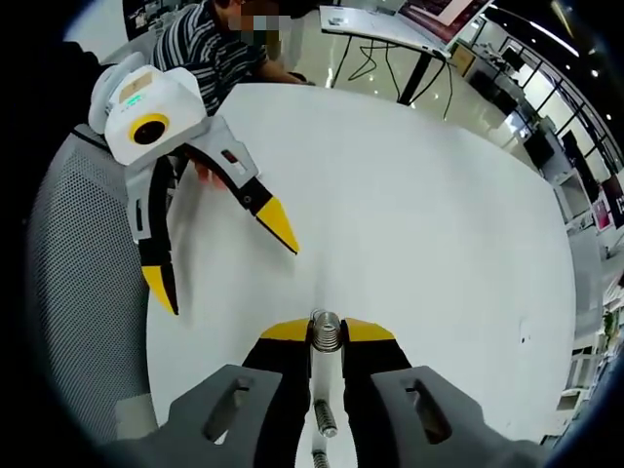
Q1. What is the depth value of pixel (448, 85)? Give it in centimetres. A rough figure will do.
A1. 213 cm

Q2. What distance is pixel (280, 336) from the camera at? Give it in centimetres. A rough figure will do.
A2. 8 cm

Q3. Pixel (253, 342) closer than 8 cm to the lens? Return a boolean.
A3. false

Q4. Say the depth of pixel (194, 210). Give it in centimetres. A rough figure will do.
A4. 22 cm

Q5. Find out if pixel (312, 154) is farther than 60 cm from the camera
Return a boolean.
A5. false

